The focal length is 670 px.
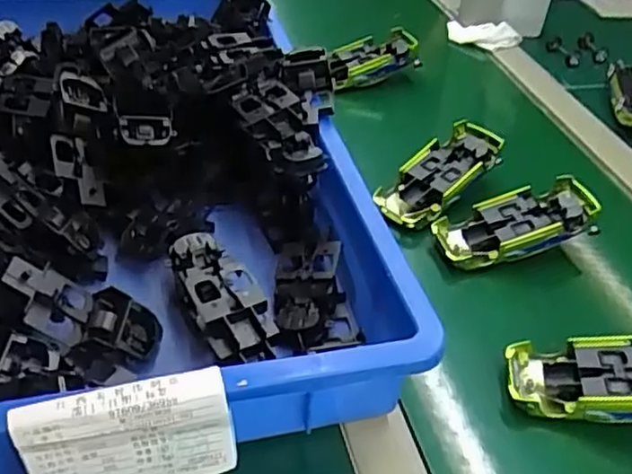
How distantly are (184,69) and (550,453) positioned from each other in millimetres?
405

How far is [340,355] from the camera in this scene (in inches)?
13.92

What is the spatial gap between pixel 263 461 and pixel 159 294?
0.476 ft

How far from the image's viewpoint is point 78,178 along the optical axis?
0.483 meters

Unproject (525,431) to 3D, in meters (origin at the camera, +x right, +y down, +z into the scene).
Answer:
(0.138, 0.128, 0.439)

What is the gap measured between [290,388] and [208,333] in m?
0.103

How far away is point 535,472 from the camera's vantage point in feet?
1.495

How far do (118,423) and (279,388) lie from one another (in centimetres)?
8.0

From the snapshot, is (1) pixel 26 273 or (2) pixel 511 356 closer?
(1) pixel 26 273

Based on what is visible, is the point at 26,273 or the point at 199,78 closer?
the point at 26,273

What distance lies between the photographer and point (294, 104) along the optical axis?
0.510 m

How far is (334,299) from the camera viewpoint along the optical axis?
459 millimetres

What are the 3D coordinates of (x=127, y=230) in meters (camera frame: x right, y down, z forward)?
(-0.142, -0.005, 0.503)

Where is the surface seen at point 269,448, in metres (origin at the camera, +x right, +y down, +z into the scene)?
(-0.028, 0.127, 0.401)

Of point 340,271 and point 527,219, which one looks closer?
point 340,271

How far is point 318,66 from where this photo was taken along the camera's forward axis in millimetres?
566

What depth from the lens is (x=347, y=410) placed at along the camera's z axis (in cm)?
39.4

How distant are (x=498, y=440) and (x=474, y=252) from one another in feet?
0.522

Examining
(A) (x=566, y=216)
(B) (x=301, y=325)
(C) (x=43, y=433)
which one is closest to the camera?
(C) (x=43, y=433)

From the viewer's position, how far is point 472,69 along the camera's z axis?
94.5 cm

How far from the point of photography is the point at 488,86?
3.138 feet

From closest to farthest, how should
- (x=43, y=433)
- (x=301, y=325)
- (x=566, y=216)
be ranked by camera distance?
(x=43, y=433)
(x=301, y=325)
(x=566, y=216)
